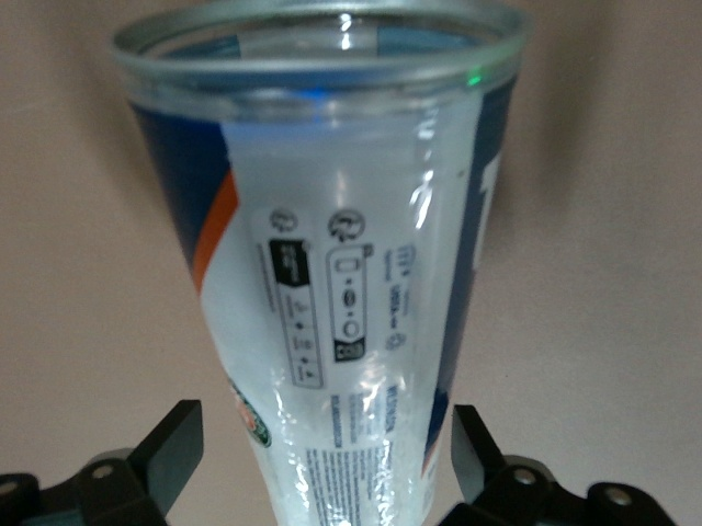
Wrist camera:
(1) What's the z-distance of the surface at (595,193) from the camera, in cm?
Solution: roughly 14.2 cm
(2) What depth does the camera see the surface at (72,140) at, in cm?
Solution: roughly 13.7 cm
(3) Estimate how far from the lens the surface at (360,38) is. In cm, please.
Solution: roughly 11.3 cm
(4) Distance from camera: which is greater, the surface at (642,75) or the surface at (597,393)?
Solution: the surface at (597,393)
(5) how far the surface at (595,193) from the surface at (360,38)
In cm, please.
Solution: roughly 9.2 cm
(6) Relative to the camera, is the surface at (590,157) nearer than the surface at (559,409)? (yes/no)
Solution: yes
